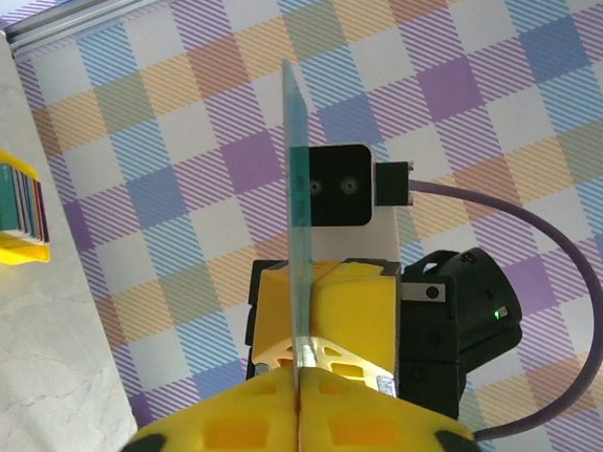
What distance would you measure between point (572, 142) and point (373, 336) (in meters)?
0.722

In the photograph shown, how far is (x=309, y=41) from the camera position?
0.712m

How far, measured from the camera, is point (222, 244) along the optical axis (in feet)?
2.306

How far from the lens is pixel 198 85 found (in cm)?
71.5

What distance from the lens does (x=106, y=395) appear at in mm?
564

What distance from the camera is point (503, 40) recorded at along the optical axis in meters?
0.696

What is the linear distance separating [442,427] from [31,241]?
0.526 m

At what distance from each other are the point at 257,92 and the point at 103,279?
0.420m

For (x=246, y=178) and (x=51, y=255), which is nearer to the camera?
(x=51, y=255)

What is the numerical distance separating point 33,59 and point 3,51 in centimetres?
11.0

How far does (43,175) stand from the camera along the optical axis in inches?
23.91

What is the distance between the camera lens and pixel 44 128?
72.0cm

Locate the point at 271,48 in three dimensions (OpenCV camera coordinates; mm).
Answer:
(-53, -306, 714)

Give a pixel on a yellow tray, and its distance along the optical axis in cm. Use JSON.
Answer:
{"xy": [6, 252], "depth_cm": 43.4}

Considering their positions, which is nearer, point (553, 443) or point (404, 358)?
point (404, 358)

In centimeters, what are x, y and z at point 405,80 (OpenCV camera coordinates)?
(17.6, -24.7, 70.3)

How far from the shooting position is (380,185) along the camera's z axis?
207 mm
